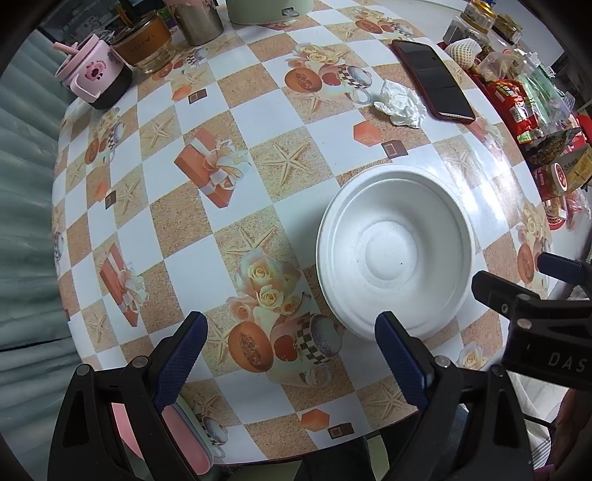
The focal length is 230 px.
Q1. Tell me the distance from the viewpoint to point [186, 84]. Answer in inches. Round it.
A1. approximately 9 inches

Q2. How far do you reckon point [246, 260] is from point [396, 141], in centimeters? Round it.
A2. approximately 18 centimeters

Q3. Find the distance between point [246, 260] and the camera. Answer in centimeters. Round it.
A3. approximately 19 centimeters

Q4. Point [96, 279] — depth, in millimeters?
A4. approximately 205 millimeters

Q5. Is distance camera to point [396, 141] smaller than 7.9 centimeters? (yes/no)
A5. no

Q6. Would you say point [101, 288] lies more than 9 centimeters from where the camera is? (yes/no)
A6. yes

